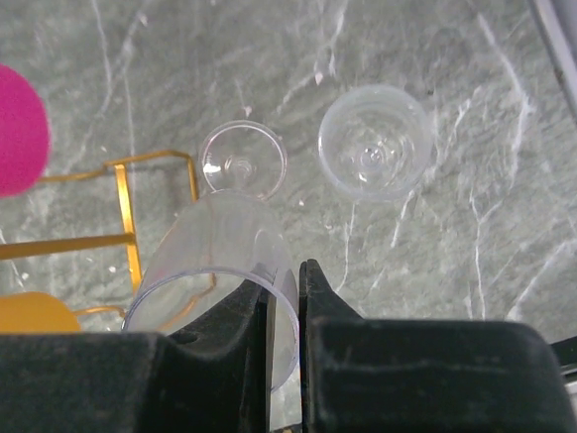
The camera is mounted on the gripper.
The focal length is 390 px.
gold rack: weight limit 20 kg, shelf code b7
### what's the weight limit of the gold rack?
20 kg

### Does the gap between the lens and the rack at x=121, y=201 exceed 30 centimetres? True or false?
True

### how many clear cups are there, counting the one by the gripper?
there are three clear cups.

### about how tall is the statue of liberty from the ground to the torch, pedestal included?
it's about 93 meters tall including the pedestal.

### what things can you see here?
clear cups, a gold wire rack, a pink object, an orange object, a black gripper, a grey marbled surface

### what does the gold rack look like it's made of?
metal wire

